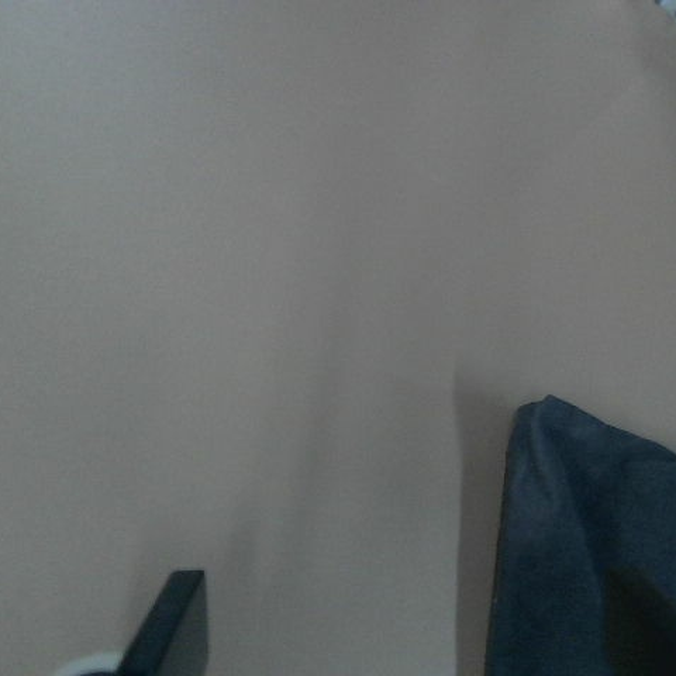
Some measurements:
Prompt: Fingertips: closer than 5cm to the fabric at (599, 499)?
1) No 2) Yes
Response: 1)

